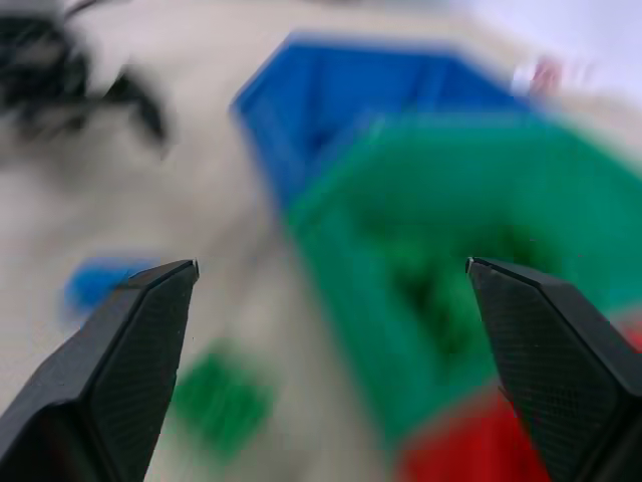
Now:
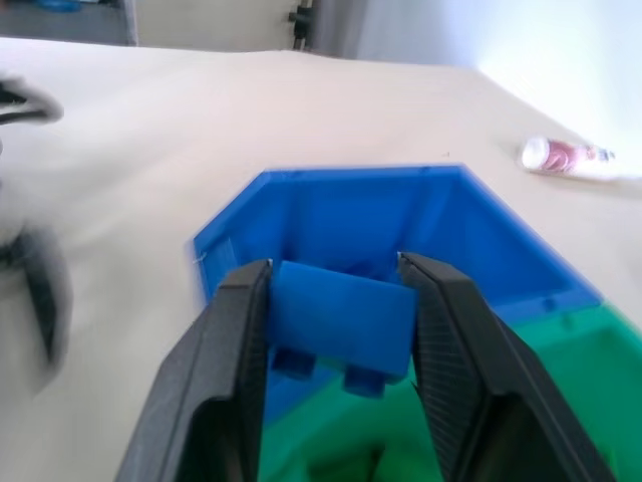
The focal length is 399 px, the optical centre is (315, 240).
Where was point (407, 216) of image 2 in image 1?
[408, 89]
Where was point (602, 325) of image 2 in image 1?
[566, 133]
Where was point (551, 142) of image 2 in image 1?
[542, 62]
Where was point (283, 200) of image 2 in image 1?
[304, 58]
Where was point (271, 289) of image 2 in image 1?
on the gripper
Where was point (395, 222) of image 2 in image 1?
[398, 95]
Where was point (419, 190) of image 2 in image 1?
[418, 63]
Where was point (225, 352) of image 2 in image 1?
on the gripper
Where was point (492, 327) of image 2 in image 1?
on the gripper
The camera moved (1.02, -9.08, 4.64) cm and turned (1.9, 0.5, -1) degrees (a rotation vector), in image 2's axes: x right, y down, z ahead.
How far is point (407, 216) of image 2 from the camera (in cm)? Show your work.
Match in image 1: (408, 89)
Lens distortion: small
With the camera's turn undone = (408, 89) rotated by (-1.9, -0.5, 1) degrees = (406, 106)
Disparity in y = 106 - 216 = -110 px
Pixels from centre = 106 - 240 = -134 px
Depth = (focal length · move down - pixels from centre · move ahead) / disparity = (399 · (-9.08) - (-134) · 4.64) / (-110) = (-3622.92 - (-621.76)) / (-110) = -3001.16 / (-110) = 27.3 cm
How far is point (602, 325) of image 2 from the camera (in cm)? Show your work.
Match in image 1: (566, 133)
Lens distortion: small
With the camera's turn undone = (566, 133) rotated by (-1.9, -0.5, 1) degrees = (561, 152)
Disparity in y = 152 - 325 = -173 px
Pixels from centre = 152 - 240 = -88 px
Depth = (focal length · move down - pixels from centre · move ahead) / disparity = (399 · (-9.08) - (-88) · 4.64) / (-173) = (-3622.92 - (-408.32)) / (-173) = -3214.6 / (-173) = 18.6 cm
